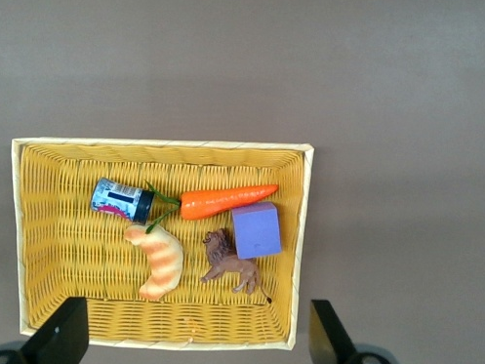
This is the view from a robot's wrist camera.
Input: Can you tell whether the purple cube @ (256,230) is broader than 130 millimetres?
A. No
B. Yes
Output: A
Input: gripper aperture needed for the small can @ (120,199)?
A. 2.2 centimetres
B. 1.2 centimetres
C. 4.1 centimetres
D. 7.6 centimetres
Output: C
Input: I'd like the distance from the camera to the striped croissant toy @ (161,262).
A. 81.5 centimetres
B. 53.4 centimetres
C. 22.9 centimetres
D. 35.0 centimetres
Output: B
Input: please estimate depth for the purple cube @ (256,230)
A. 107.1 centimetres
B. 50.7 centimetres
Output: B
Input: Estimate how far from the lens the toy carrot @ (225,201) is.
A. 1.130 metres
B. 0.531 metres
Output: B
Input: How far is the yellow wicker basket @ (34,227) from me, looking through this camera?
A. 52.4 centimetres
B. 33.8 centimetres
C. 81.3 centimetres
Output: A
